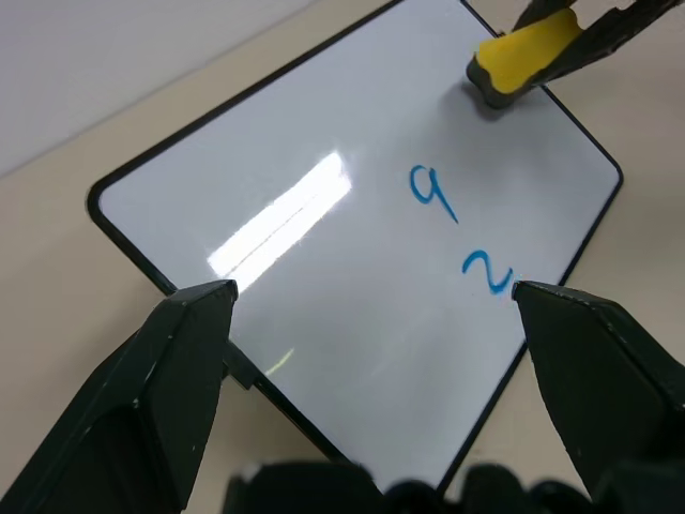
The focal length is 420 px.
I want to know how far the surface at 320,211 is from the camera. Roughly 206 millimetres.
I want to know how far the surface at 552,117 is from the camera. Roughly 293 millimetres.
I want to know how far the surface at 167,315 is from the camera. Roughly 73 millimetres.
I want to know how far the surface at 319,196 is from the camera. Roughly 208 millimetres.
